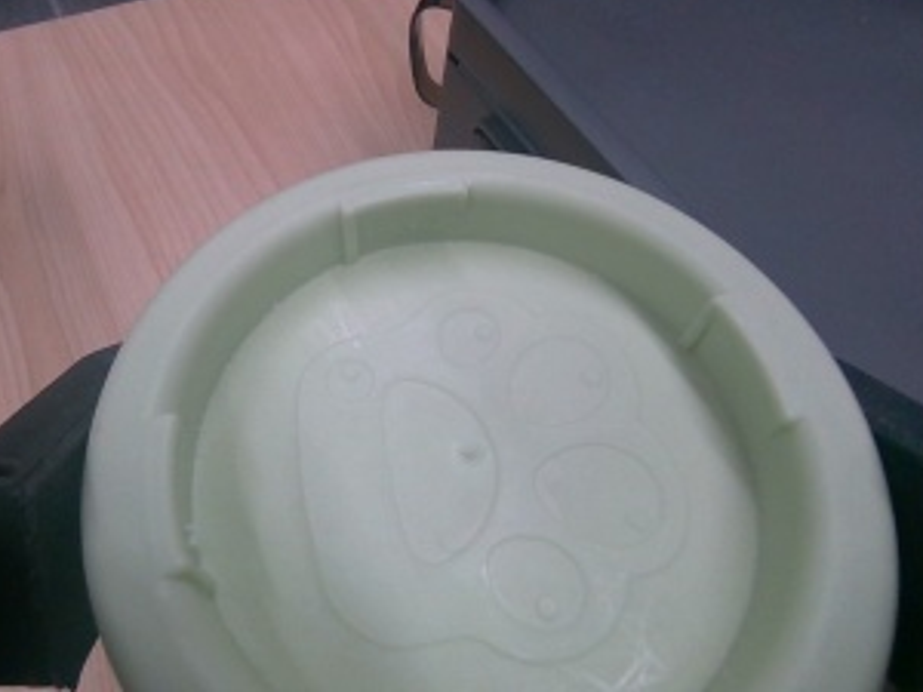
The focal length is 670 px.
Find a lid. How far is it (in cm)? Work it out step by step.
Pixel: (484, 465)
Edge pixels: (96, 422), (863, 422)
Span in pixels = 863 - 96 = 767 px
Physical span ≈ 7.5 cm
Depth = focal length × physical span / span in pixels = 670 × 7.5 / 767 = 6.6 cm
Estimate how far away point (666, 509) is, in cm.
6.8
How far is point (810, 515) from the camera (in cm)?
6.1
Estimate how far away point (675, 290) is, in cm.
7.7
